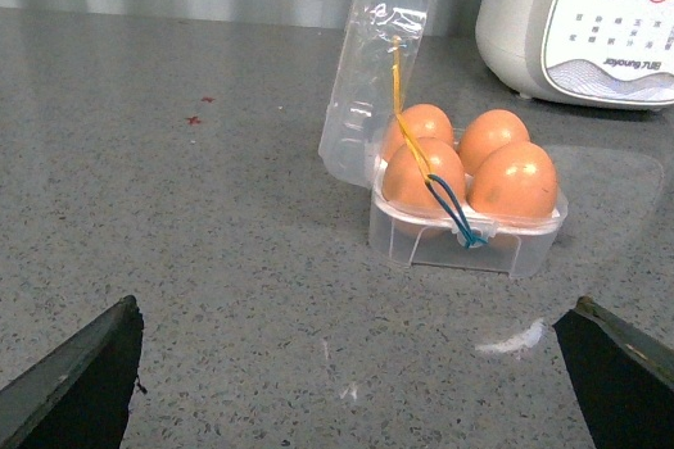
> Up or down in the image: which way must the egg at pixel [515, 184] move to reach the white rice cooker at pixel [597, 10]?
up
> Is the white rice cooker at pixel [597, 10] to be moved right or left in the image to line up with the gripper, which stays still?
left
> When the white rice cooker at pixel [597, 10] is the comparison point, does the egg at pixel [515, 184] sit farther from the camera or closer to it?
closer
> which way do i move the gripper sideways to get away from the egg at pixel [515, 184]?
left
